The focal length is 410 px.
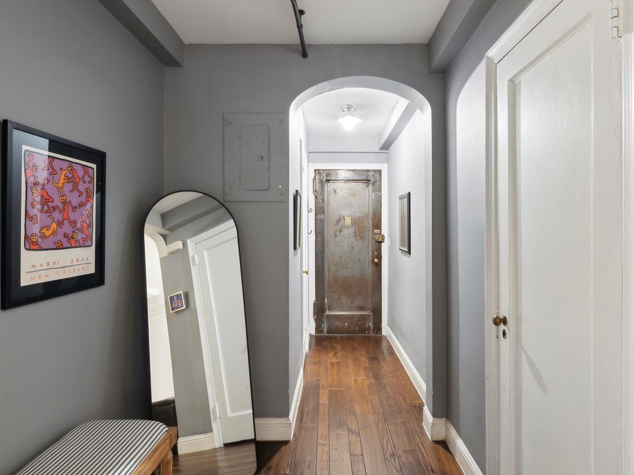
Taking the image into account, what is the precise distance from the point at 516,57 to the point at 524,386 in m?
1.27

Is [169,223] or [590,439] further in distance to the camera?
[169,223]

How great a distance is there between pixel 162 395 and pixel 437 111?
2.27 metres

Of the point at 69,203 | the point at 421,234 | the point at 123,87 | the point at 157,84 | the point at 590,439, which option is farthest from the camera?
the point at 421,234

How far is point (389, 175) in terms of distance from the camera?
509 cm

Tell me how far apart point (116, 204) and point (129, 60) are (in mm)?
754

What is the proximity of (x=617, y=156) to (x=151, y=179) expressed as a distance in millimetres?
2212

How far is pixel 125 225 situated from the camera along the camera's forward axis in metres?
2.13

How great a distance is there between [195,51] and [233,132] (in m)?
0.55

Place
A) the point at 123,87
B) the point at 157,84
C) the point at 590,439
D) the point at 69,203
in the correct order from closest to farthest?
the point at 590,439
the point at 69,203
the point at 123,87
the point at 157,84

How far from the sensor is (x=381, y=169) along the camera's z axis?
5.29 metres

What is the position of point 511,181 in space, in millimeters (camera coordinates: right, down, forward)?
(786, -225, 1637)

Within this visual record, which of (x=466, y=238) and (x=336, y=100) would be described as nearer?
(x=466, y=238)

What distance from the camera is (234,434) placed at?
233 cm

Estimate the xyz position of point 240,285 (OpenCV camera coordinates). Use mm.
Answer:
(-452, 287, 2485)

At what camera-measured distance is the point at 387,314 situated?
5.20 metres

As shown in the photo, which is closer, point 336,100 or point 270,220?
point 270,220

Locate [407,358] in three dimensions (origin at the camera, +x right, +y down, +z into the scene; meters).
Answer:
(0.87, 1.15, 3.94)

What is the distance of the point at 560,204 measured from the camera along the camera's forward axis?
1303mm

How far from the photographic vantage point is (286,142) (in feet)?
8.60

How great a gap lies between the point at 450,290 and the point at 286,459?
137cm

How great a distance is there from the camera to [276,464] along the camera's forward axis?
235cm

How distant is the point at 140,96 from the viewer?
2270 millimetres
